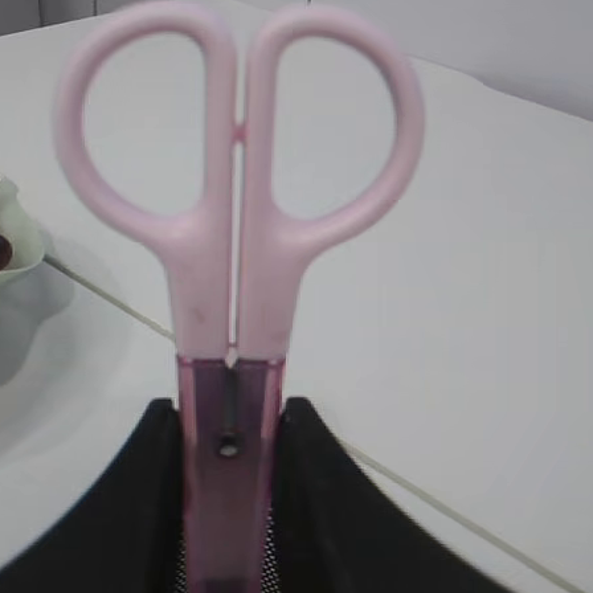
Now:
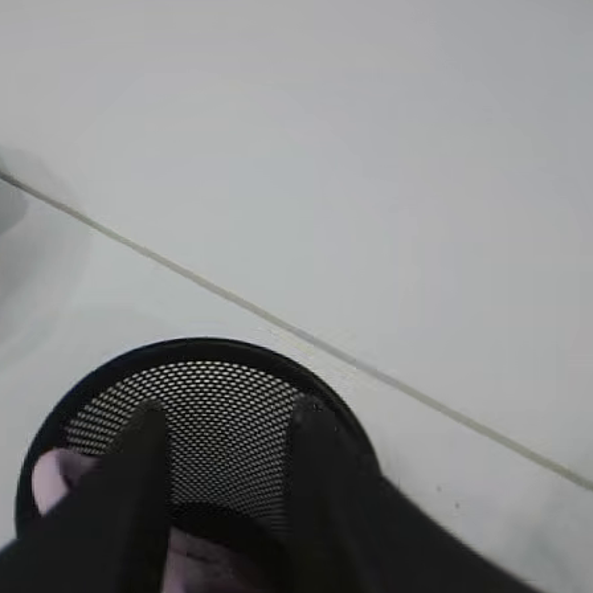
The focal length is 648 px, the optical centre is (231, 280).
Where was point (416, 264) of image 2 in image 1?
[451, 373]
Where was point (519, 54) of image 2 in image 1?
[550, 180]
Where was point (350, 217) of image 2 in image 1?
[385, 323]
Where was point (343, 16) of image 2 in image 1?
[380, 136]
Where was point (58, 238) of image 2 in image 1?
[103, 326]
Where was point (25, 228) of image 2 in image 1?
[72, 314]
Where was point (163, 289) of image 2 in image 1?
hidden
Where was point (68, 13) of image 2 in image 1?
[125, 121]
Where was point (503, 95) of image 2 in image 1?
[535, 217]
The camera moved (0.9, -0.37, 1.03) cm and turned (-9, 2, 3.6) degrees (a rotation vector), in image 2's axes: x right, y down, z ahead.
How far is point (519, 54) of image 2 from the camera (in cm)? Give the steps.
Match in image 1: (550, 180)
Lens distortion: small
Corrected for the turn = (550, 180) rotated by (9, -2, -3.6) degrees = (524, 55)
Disparity in x = 524 − 519 = 5 px, too small to triangulate
Estimated depth ≈ 54.1 cm
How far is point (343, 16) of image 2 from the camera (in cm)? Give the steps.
Match in image 1: (380, 136)
Lens distortion: small
Corrected for the turn = (380, 136) rotated by (9, -2, -3.6) degrees = (350, 17)
Disparity in x = 350 − 343 = 7 px, too small to triangulate
Estimated depth ≈ 57.5 cm
